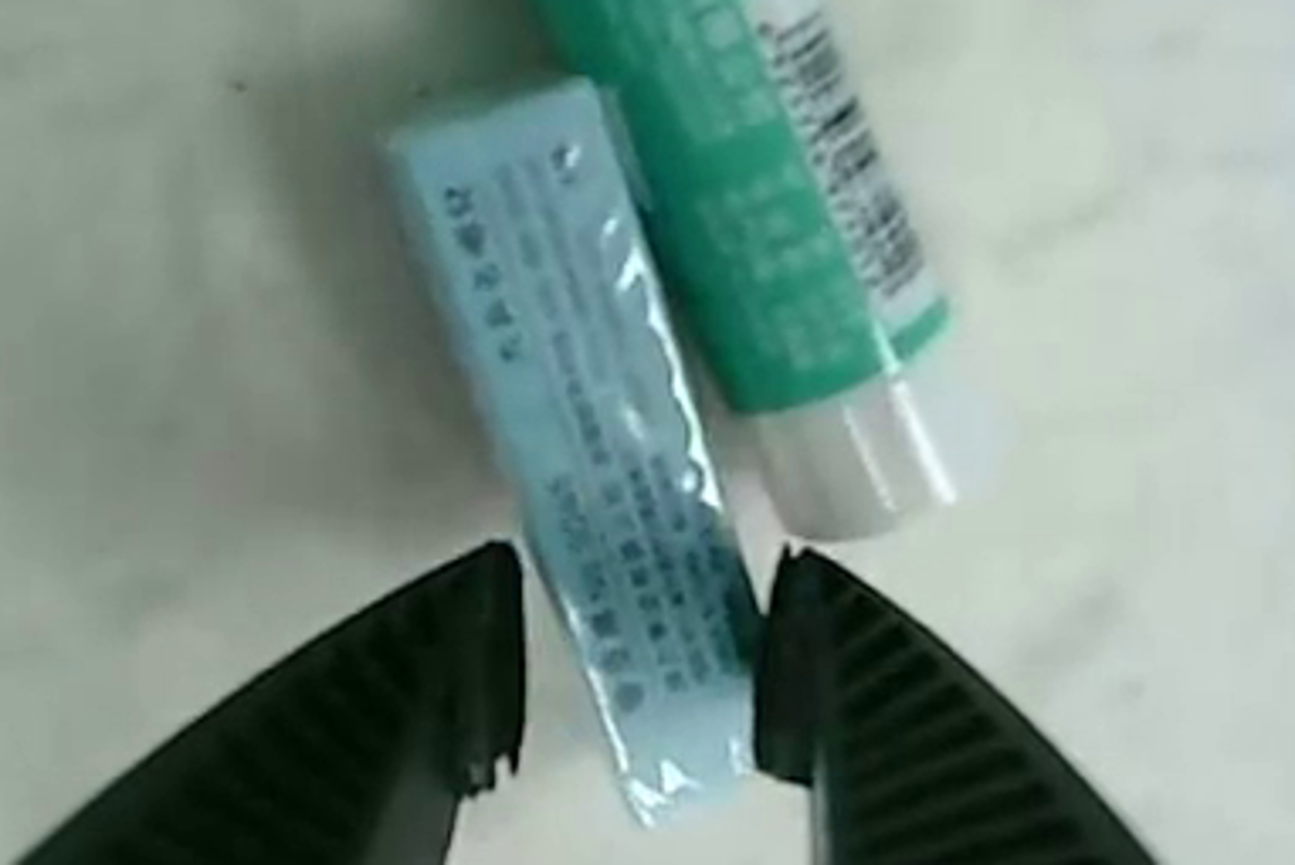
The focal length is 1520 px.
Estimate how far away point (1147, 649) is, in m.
0.156
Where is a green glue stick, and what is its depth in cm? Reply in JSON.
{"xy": [716, 89], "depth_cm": 12.6}
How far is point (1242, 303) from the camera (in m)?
0.151
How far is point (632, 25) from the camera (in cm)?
12.5
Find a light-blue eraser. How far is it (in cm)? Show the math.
Position in the image: (591, 425)
Edge pixels: (486, 106), (714, 788)
Apparent size = sqrt((714 - 486)^2 + (788 - 106)^2) = 719 px
Real size ≈ 6.3 cm
Depth = focal length * real size / apparent size = 1520 * 6.3 / 719 = 13.3 cm
